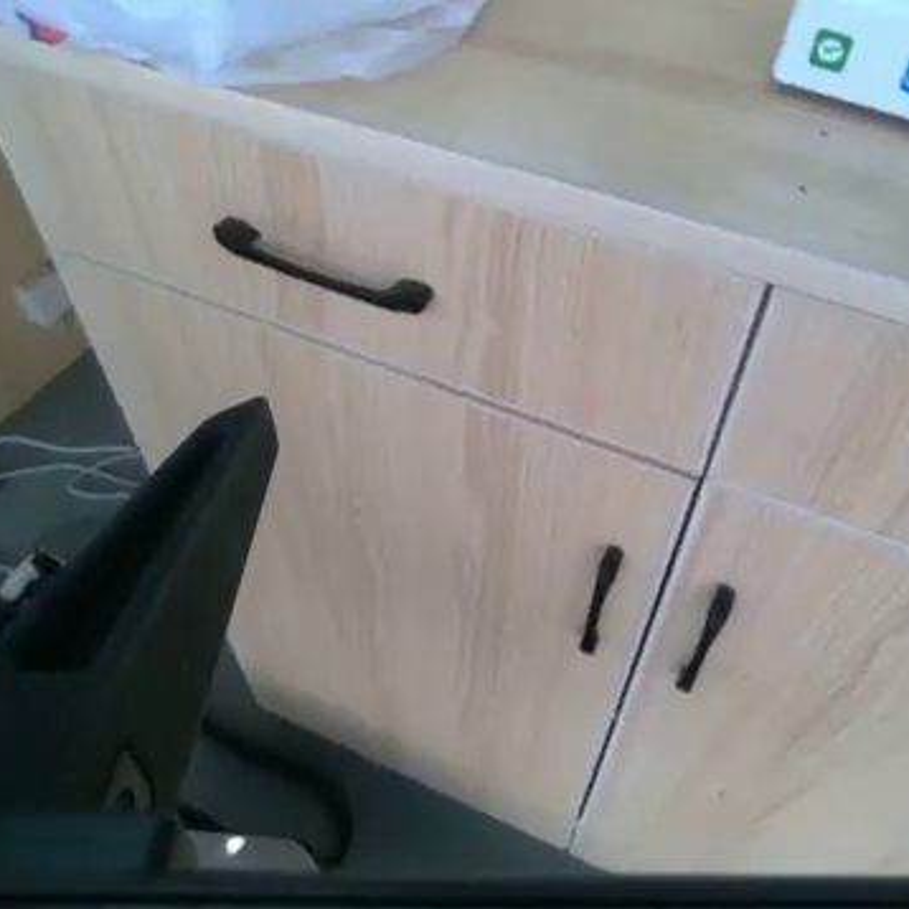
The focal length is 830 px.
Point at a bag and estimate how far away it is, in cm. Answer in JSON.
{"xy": [229, 41], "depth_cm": 32.2}
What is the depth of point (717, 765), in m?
0.708
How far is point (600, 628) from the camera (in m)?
0.610
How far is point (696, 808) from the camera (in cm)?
80.2
